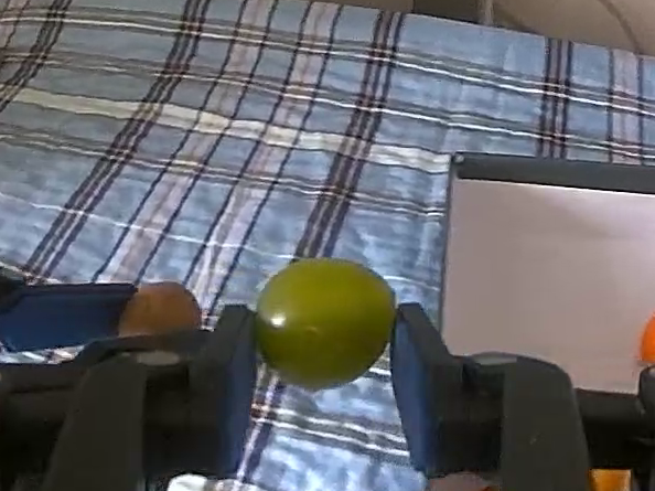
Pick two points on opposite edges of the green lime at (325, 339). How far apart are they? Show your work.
Actual size ≈ 2.3 cm
Opposite edges: (325, 258), (325, 387)
Size in pixels = 387 - 258 = 129 px
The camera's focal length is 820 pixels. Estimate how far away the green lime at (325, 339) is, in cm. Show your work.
Depth = focal length * actual size / size in pixels = 820 * 2.3 / 129 = 14.6 cm
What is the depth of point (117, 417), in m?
0.078
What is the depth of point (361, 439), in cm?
29.1
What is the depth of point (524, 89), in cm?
47.1
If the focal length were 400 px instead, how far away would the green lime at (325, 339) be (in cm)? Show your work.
Depth = focal length * actual size / size in pixels = 400 * 2.3 / 129 = 7.1 cm
